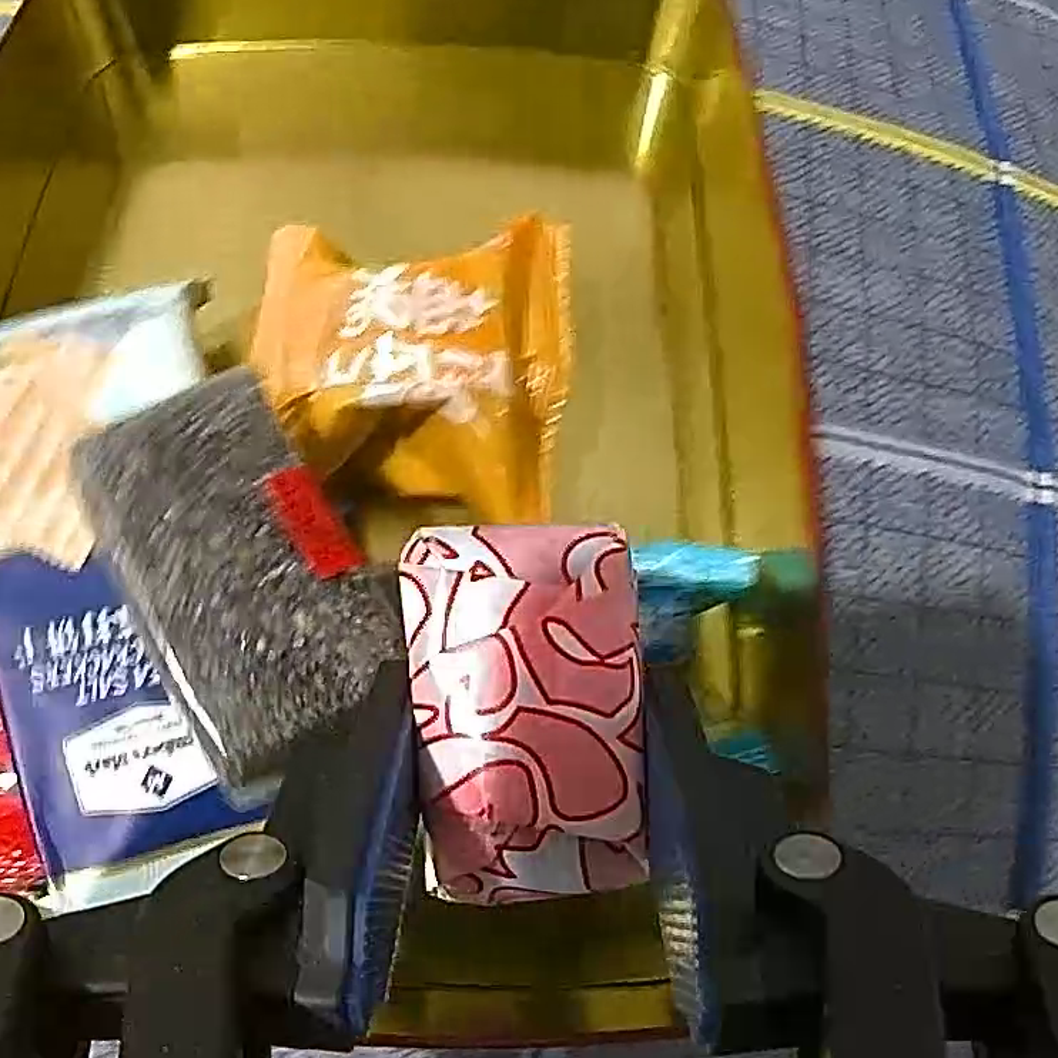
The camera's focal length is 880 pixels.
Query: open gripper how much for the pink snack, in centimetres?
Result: approximately 2.9 cm
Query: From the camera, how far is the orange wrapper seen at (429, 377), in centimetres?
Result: approximately 15.0 cm
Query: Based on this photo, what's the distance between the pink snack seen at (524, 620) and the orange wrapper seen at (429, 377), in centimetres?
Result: approximately 5.7 cm
